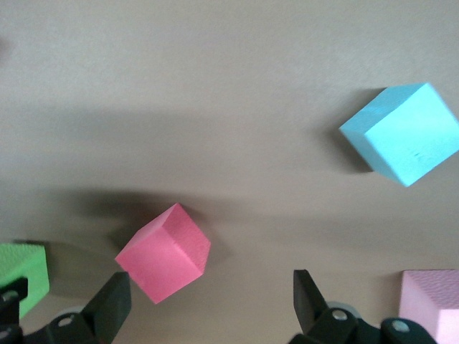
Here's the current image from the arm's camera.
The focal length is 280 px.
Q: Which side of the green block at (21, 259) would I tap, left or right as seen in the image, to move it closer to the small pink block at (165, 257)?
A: left
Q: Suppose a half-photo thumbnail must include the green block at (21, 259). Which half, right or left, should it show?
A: left
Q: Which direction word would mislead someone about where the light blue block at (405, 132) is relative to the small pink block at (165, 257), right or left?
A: left
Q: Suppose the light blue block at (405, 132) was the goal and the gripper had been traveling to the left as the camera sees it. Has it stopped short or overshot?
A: overshot
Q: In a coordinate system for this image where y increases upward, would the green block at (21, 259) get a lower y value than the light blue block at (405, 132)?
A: yes
